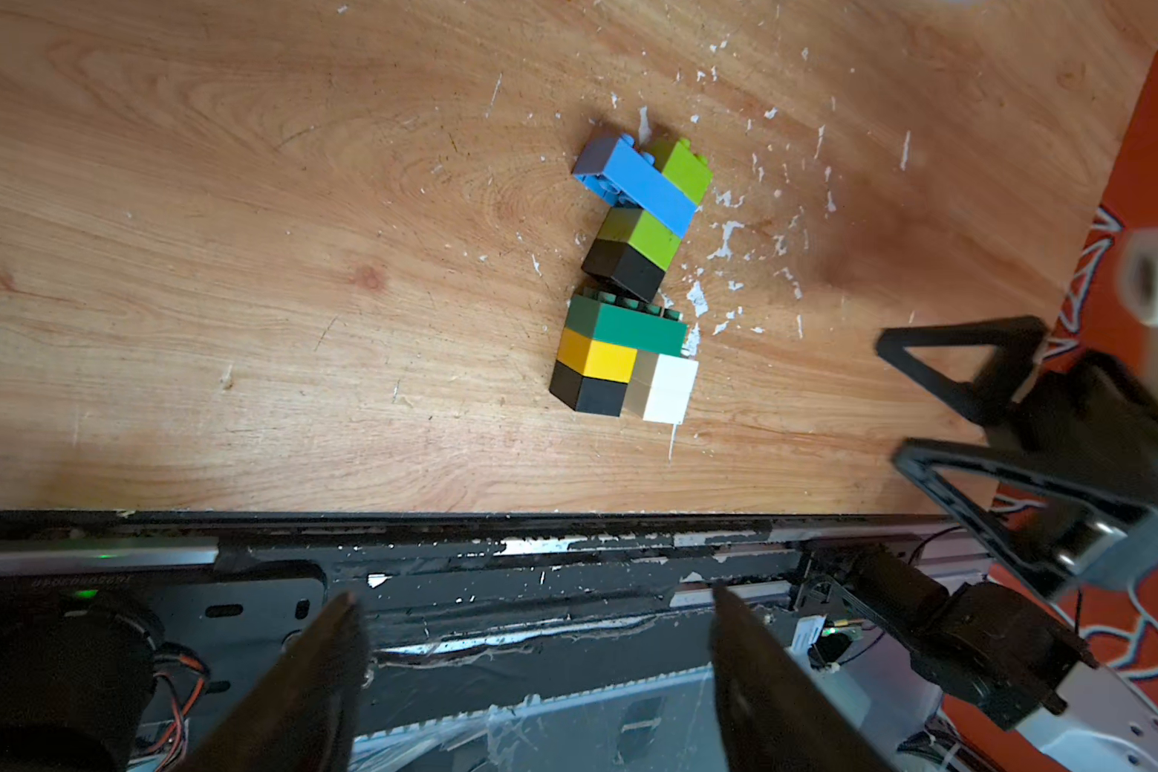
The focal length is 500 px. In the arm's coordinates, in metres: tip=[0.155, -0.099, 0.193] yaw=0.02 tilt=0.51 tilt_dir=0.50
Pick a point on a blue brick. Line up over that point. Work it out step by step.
Blue brick: pixel (613, 168)
Going straight down, the gripper lands at: (370, 359)
Offset right in the image ~ 0.123 m
Offset up in the image ~ 0.088 m
Image right, in the arm's axes = (cos(yaw), sin(yaw)) = (cos(0.02), sin(0.02)) = (1.000, 0.020)
Image up, in the arm's axes = (-sin(yaw), cos(yaw)) = (-0.020, 1.000)
Move = offset right * image right + offset up * image up = 0.123 * (1.000, 0.020) + 0.088 * (-0.020, 1.000) = (0.121, 0.090) m
Target = tip + move = (0.155, -0.099) + (0.121, 0.090) = (0.276, -0.009) m
Distance to move = sqrt(0.121**2 + 0.090**2) = 0.151 m
Already lined up (within 0.02 m)? 0.151 >= 0.02, so no
